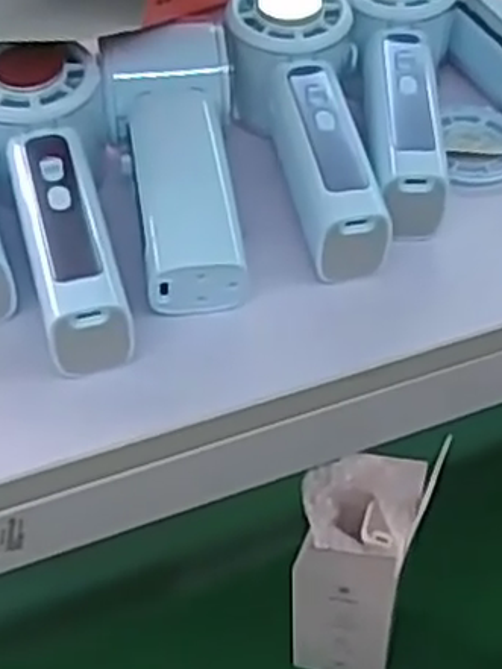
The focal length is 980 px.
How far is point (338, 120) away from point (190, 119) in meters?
0.067

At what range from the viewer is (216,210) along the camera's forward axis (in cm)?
40.1

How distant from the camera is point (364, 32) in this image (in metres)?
0.459

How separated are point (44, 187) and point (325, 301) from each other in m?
0.125

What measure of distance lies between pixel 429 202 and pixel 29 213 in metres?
0.162

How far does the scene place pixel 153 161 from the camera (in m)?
0.418

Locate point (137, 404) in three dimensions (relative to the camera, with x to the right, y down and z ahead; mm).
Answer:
(-43, 26, 377)

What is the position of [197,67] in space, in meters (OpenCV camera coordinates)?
(-0.024, -0.121, 0.443)

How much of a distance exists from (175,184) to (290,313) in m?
0.072

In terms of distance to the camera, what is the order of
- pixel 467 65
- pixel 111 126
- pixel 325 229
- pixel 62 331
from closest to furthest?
pixel 62 331 → pixel 325 229 → pixel 111 126 → pixel 467 65

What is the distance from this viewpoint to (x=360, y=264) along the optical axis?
39.7 cm

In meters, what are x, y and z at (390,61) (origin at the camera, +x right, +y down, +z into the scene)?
(0.064, -0.125, 0.443)

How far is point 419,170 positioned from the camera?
0.405 meters

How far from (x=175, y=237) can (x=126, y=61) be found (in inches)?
3.77

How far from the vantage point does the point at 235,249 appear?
0.390 m

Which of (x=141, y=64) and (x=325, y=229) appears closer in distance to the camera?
(x=325, y=229)

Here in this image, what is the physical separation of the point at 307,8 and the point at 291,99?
49 mm

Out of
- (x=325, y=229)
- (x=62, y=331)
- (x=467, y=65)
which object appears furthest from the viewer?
(x=467, y=65)

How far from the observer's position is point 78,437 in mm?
364

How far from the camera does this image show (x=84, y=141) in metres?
0.416

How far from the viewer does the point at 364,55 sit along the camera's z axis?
18.14 inches

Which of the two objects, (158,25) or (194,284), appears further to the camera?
(158,25)
